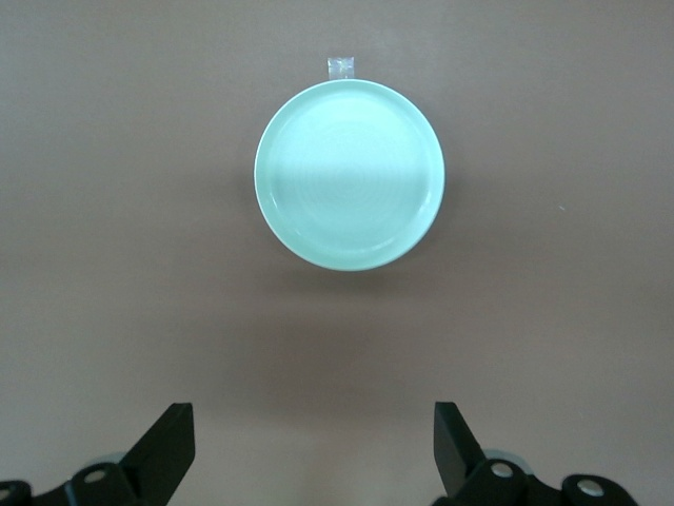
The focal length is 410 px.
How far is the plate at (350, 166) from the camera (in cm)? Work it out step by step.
True size ≈ 18.6 cm
Edge pixels: (349, 79), (349, 270)
Apparent size = 270 − 79 = 191 px
Distance from the camera = focal length × true size / apparent size = 410 × 18.6 / 191 = 39.9 cm
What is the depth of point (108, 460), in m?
0.549
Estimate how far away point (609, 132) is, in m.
0.387
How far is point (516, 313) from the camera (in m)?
0.454
